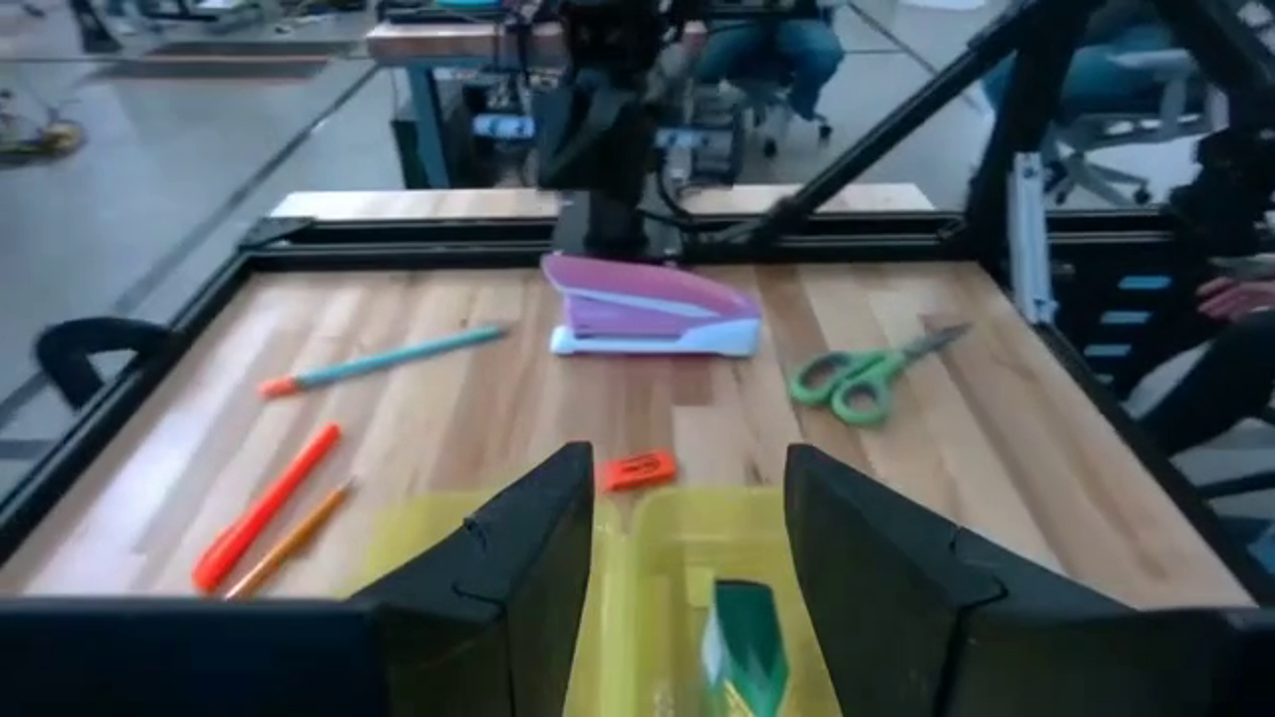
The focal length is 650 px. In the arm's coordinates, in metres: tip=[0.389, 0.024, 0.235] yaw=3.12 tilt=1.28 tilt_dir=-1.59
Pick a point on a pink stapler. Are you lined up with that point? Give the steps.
Pink stapler: pixel (640, 307)
Spot straight below the gripper: below the picture
Error right in the picture ≈ -0.017 m
Error up in the picture ≈ 0.350 m
Picture right, in the arm's axes = (cos(yaw), sin(yaw)) = (cos(3.12), sin(3.12)) = (-1.000, 0.022)
Picture up, in the arm's axes = (-sin(yaw), cos(yaw)) = (-0.022, -1.000)
Move = error right * picture right + error up * picture up = -0.017 * (-1.000, 0.022) + 0.350 * (-0.022, -1.000) = (0.009, -0.350) m
Goal = tip + move = (0.389, 0.024) + (0.009, -0.350) = (0.398, -0.326) m
Distance to move = sqrt(0.009^2 + (-0.350)^2) = 0.350 m
Lined up (within 0.02 m)? 0.350 >= 0.02, so no
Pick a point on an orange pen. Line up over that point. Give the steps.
Orange pen: pixel (232, 544)
Spot straight below the gripper: below the picture
Error right in the picture ≈ -0.265 m
Error up in the picture ≈ 0.166 m
Picture right, in the arm's axes = (cos(yaw), sin(yaw)) = (cos(3.12), sin(3.12)) = (-1.000, 0.022)
Picture up, in the arm's axes = (-sin(yaw), cos(yaw)) = (-0.022, -1.000)
Move = error right * picture right + error up * picture up = -0.265 * (-1.000, 0.022) + 0.166 * (-0.022, -1.000) = (0.261, -0.172) m
Goal = tip + move = (0.389, 0.024) + (0.261, -0.172) = (0.650, -0.148) m
Distance to move = sqrt(0.261^2 + (-0.172)^2) = 0.313 m
Lined up before moving (within 0.02 m)? 0.313 >= 0.02, so no
